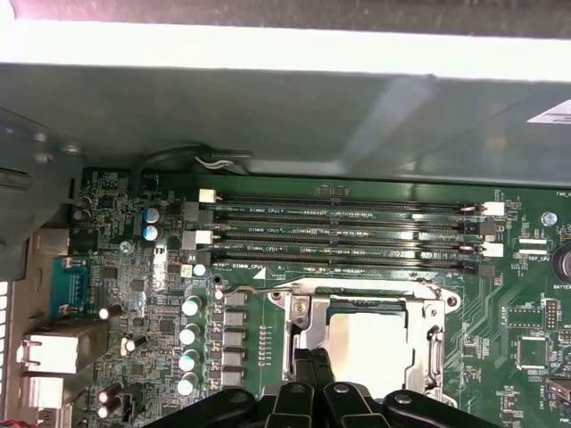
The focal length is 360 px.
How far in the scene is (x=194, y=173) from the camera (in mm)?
190

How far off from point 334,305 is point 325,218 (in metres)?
0.046

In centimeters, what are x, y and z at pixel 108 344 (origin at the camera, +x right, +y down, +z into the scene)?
(-9.5, 6.8, 18.9)

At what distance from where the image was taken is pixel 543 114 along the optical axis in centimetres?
8.7

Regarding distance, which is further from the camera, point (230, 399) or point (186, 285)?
point (186, 285)

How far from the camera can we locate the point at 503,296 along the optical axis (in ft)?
0.621

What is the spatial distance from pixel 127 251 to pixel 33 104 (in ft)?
0.340

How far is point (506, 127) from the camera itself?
98 millimetres

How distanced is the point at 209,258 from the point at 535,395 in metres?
0.188

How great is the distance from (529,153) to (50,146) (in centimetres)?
17.6

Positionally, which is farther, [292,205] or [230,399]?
[292,205]

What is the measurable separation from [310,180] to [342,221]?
28mm

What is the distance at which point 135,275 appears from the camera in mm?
190

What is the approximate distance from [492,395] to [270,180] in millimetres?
166

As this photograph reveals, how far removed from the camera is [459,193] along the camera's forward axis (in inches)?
7.42

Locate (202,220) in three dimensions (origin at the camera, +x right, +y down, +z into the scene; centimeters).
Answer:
(-3.9, 0.1, 17.1)

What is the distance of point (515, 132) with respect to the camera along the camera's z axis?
0.102m

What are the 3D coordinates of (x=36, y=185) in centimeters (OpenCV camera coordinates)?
(-9.1, -1.2, 12.8)

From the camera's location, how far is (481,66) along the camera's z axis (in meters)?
0.044

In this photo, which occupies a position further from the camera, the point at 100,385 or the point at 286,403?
the point at 100,385

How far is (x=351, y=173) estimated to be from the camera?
17.8 cm
